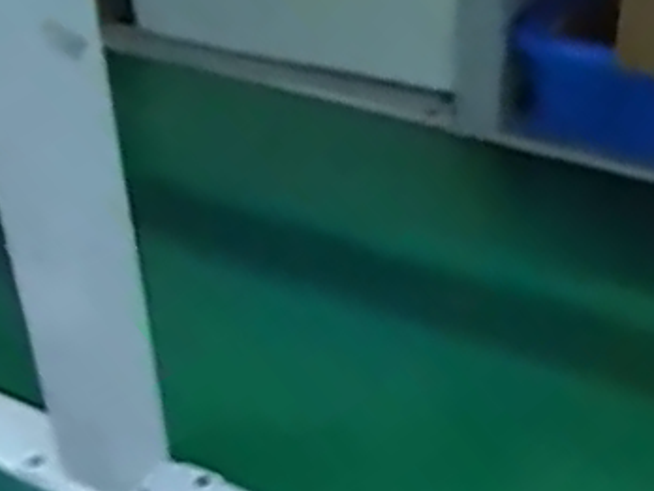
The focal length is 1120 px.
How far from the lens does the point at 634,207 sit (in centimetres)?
78.6

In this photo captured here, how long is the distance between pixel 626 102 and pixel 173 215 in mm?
336

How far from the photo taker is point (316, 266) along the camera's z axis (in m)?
0.780

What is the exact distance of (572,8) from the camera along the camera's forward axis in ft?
2.839

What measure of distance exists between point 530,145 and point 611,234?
8.4 centimetres

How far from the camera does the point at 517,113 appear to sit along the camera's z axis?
85.4 cm

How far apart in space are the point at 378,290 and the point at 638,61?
230mm

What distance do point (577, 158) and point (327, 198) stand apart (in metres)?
0.213

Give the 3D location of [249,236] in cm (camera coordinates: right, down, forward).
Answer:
(-5.6, -0.6, 81.5)

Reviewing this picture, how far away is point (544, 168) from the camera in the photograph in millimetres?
792

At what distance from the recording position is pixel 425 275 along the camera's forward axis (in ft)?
2.472

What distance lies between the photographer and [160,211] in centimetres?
84.4

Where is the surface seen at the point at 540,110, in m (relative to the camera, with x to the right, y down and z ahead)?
(0.153, -0.096, 0.808)

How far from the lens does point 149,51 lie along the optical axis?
104.7 centimetres

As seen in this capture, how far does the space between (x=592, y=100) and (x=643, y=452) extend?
291 millimetres

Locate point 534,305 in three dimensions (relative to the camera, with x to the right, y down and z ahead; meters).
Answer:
(0.140, 0.041, 0.751)

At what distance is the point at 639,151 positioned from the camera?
776 millimetres
